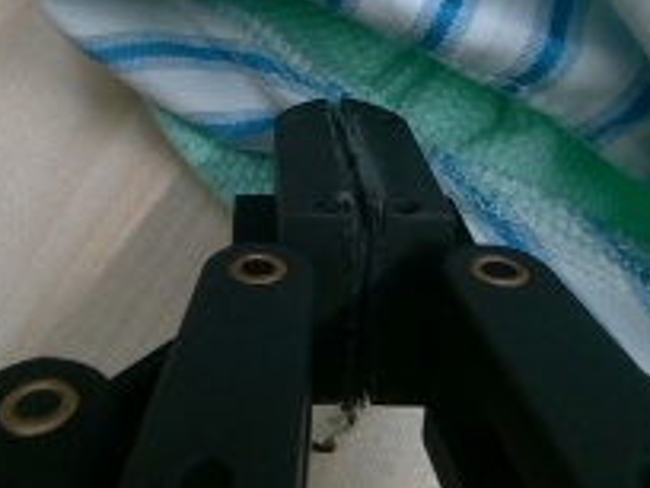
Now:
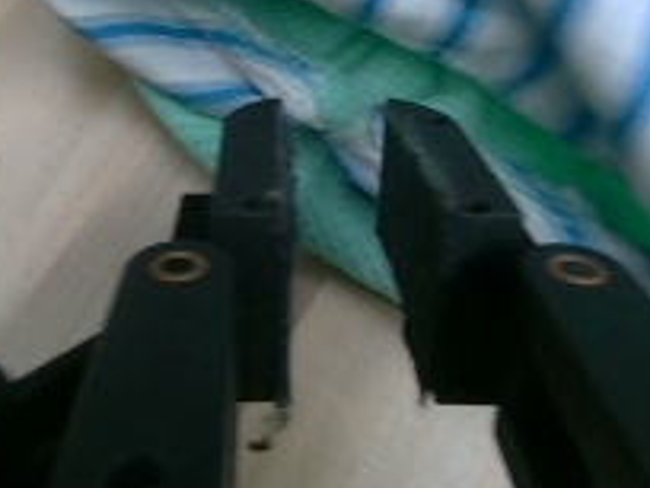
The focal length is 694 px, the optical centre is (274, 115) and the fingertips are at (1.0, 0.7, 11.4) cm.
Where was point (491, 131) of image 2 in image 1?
[566, 178]
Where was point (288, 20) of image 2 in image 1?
[328, 39]
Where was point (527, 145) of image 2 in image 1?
[611, 196]
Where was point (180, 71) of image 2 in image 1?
[203, 98]
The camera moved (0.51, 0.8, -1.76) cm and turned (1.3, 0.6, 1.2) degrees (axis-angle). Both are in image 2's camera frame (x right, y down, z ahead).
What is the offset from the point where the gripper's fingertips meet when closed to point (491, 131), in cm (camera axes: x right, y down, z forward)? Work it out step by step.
Same point in image 1: (566, 178)
Lens distortion: small
With the camera's turn undone = (566, 178) rotated by (-1.3, -0.6, -1.2) degrees = (560, 188)
Parallax in x = 560 - 491 = 69 px
Pixels from centre = 560 - 274 = 286 px
Depth = (focal length * move right - pixels from centre * move ahead) / parallax = (694 * 0.51 - 286 * (-1.76)) / 69 = (353.94 - (-503.36)) / 69 = 857.3 / 69 = 12.4 cm
Right of the camera = (x - centre x) * depth / focal length = (491 - 274) * 12.4 / 694 = 3.9 cm
Down from the camera = (y - centre y) * depth / focal length = (131 - 115) * 12.4 / 694 = 0.3 cm
Offset = (right, down, depth) - fingertips = (3.9, 0.3, 12.4) - (1.0, 0.7, 11.4) = (2.9, -0.4, 1.0) cm
Between the fingers? maybe
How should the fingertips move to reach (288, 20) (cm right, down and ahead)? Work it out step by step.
Same point in image 1: (328, 39)
Lens distortion: small
With the camera's turn undone = (328, 39) rotated by (-1.3, -0.6, -1.2) degrees = (319, 54)
Parallax in y = 54 - 20 = 34 px
Pixels from centre = 54 - 115 = -61 px
Depth = (focal length * move down - pixels from centre * move ahead) / parallax = (694 * 0.8 - (-61) * (-1.76)) / 34 = (555.2 - 107.36) / 34 = 447.84 / 34 = 13.2 cm
Right of the camera = (x - centre x) * depth / focal length = (288 - 274) * 13.2 / 694 = 0.3 cm
Down from the camera = (y - centre y) * depth / focal length = (20 - 115) * 13.2 / 694 = -1.8 cm
Offset = (right, down, depth) - fingertips = (0.3, -1.8, 13.2) - (1.0, 0.7, 11.4) = (-0.7, -2.5, 1.8) cm
Between the fingers? no
